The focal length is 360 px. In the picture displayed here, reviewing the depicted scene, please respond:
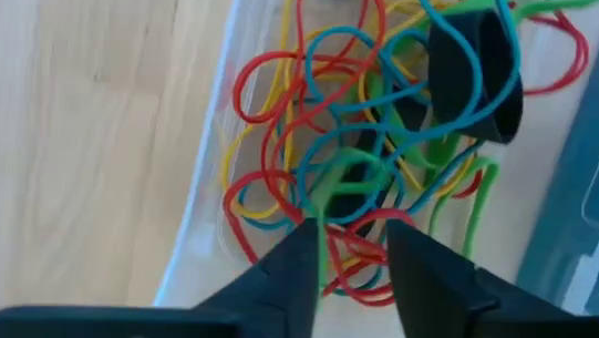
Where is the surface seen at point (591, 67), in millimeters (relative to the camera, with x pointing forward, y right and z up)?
(162, 136, 47)

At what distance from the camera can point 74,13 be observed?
0.13m

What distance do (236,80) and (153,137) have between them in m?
0.04

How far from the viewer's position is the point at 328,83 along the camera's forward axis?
142 mm

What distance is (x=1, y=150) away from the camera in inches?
5.45

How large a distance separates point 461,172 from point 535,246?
0.208 feet

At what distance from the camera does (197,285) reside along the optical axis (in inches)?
6.20

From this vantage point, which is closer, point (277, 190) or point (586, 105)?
point (277, 190)

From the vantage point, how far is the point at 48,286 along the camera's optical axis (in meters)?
0.15

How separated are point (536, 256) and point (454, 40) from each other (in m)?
0.12

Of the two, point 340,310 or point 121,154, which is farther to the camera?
point 340,310

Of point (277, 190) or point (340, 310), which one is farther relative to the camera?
point (340, 310)

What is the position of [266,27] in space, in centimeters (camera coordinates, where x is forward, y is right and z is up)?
(14.3, -1.3, 5.6)

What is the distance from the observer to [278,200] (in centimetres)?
14.3

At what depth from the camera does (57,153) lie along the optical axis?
141mm

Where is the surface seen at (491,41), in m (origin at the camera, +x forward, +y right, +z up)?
(0.123, 0.067, 0.044)

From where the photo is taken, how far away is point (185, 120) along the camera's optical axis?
5.71 inches

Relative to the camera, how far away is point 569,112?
0.17 m

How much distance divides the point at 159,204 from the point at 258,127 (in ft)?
0.17

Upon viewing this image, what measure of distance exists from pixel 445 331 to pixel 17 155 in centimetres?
15.9

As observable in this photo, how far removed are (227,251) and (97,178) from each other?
6.0cm
